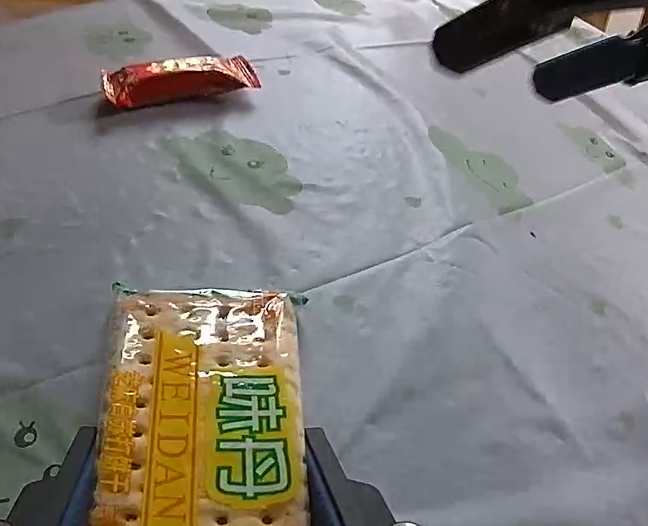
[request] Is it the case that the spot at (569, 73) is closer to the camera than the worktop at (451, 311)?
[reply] No
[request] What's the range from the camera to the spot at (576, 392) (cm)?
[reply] ~15.4cm
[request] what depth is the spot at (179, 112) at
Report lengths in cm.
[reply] ~23.1cm
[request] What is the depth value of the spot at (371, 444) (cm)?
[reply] ~12.9cm
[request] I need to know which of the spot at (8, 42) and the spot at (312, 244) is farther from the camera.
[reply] The spot at (8, 42)
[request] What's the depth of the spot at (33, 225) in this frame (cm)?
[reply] ~16.3cm
